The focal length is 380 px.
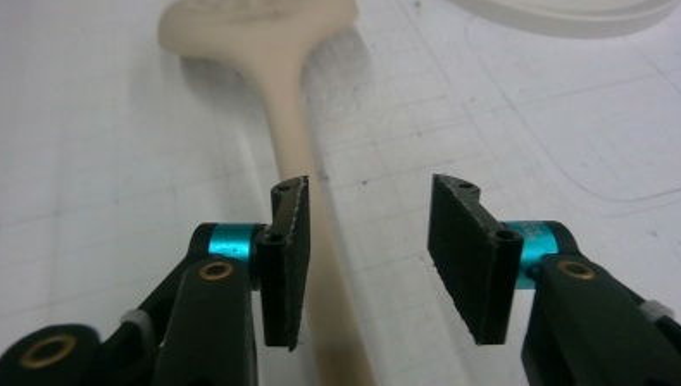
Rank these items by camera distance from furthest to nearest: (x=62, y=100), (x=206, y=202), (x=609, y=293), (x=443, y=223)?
(x=62, y=100), (x=206, y=202), (x=443, y=223), (x=609, y=293)

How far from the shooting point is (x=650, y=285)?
15.4 centimetres

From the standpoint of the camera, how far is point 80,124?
176 mm

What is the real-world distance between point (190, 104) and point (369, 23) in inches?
4.62

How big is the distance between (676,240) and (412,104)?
0.131m

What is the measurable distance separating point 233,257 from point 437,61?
18.1 cm

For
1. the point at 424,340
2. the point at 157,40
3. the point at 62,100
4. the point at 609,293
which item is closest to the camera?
the point at 609,293

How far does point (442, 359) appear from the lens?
5.30 inches

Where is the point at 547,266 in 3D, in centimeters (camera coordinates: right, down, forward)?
(3.8, 1.3, 6.9)

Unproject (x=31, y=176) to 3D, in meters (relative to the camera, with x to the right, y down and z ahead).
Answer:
(-0.136, -0.007, 0.161)

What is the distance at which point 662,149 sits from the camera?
191 mm

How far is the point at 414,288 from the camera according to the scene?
0.482 feet

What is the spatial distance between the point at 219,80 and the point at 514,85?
0.525 feet

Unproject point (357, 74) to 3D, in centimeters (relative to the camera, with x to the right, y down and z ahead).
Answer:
(0.9, -6.4, 20.4)

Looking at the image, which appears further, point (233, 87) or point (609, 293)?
point (233, 87)

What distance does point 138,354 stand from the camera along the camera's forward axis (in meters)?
0.062

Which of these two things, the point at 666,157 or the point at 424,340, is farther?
the point at 666,157

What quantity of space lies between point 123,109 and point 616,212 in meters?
0.238

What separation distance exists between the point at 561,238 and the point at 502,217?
0.295ft

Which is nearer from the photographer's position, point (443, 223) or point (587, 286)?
point (587, 286)

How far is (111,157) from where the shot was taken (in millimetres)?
168

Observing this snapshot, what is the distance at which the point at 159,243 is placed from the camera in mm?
149

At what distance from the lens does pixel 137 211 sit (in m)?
0.156
